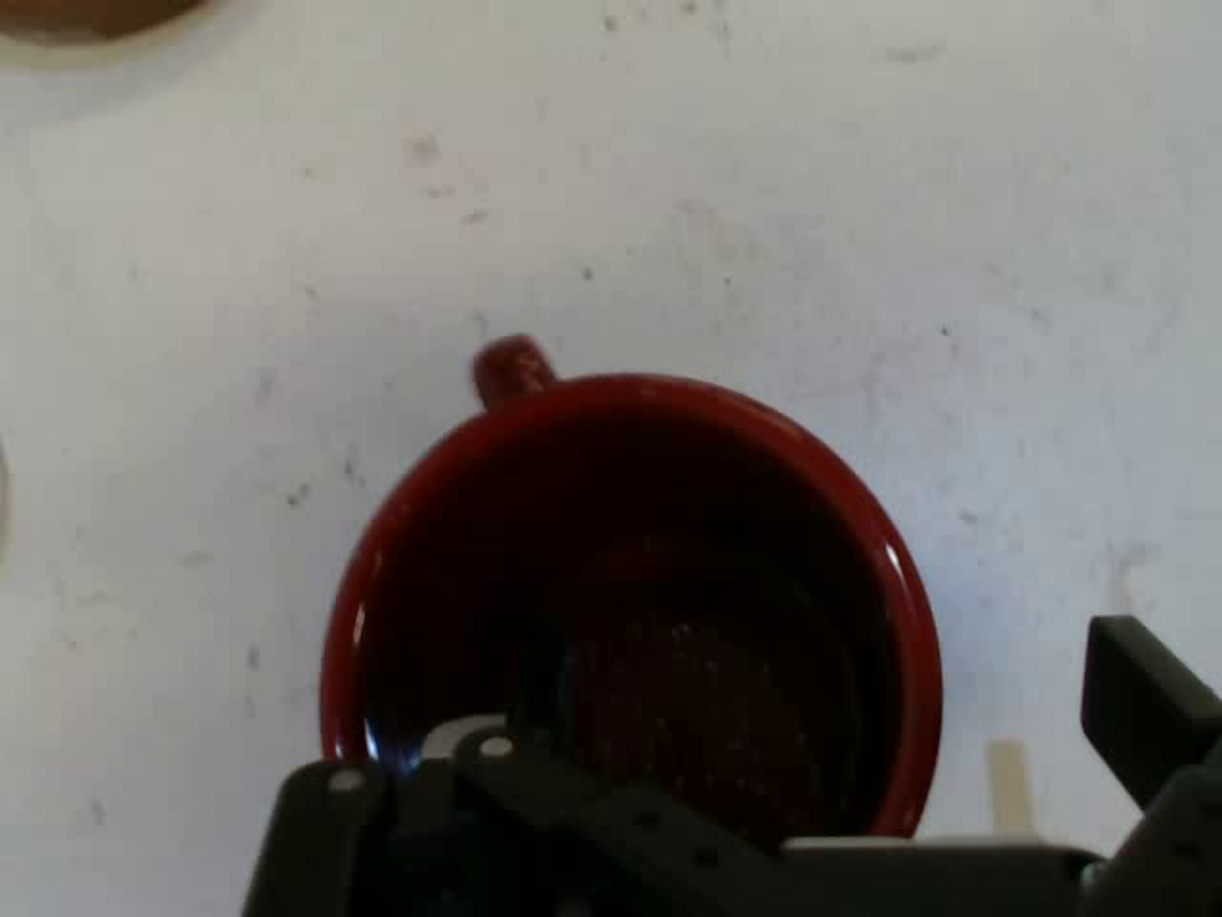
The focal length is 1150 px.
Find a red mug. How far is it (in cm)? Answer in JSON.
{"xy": [728, 587], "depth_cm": 26.3}
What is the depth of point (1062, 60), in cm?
28.8
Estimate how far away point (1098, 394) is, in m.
0.265
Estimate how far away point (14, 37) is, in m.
0.355
